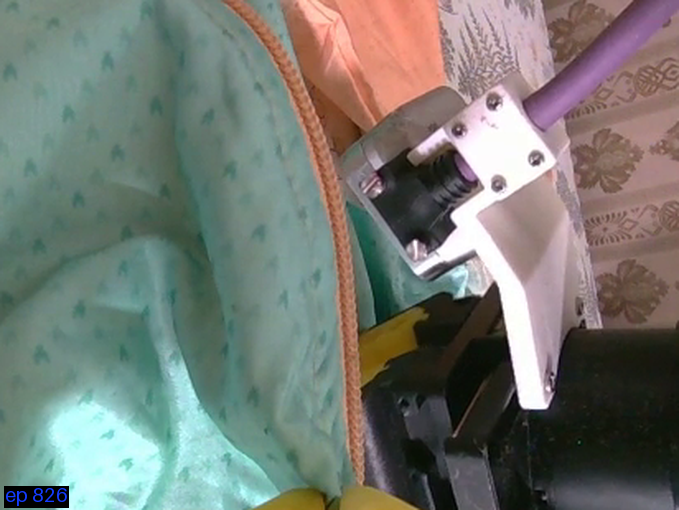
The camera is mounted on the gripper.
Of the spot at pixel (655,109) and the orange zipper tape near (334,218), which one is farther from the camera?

the spot at pixel (655,109)

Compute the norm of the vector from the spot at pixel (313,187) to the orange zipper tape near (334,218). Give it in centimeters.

~0.6 cm

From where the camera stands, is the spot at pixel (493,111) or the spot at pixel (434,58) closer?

the spot at pixel (493,111)

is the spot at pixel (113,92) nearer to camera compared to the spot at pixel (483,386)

yep

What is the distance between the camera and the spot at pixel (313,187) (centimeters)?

~10.0 cm

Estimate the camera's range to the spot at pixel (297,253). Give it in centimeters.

~9.8 cm

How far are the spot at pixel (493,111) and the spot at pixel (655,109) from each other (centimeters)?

~60.1 cm

